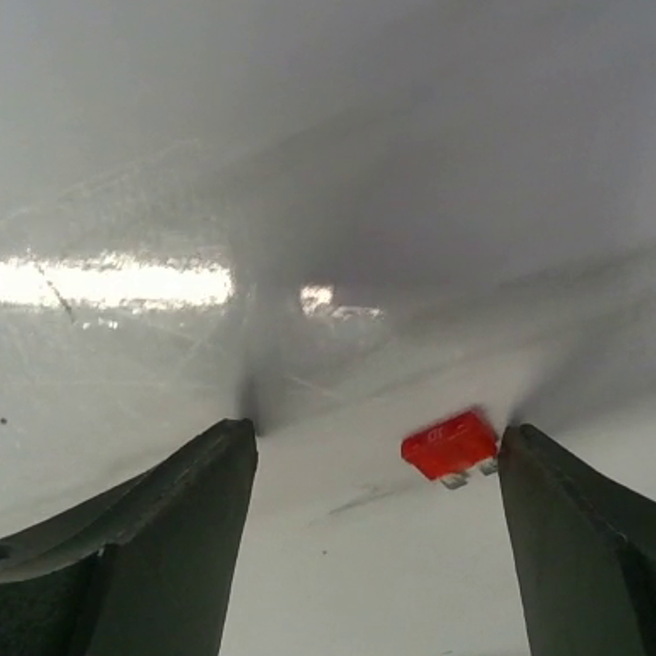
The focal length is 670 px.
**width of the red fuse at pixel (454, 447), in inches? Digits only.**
0.8

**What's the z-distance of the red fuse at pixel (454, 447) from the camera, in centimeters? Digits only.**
14.9

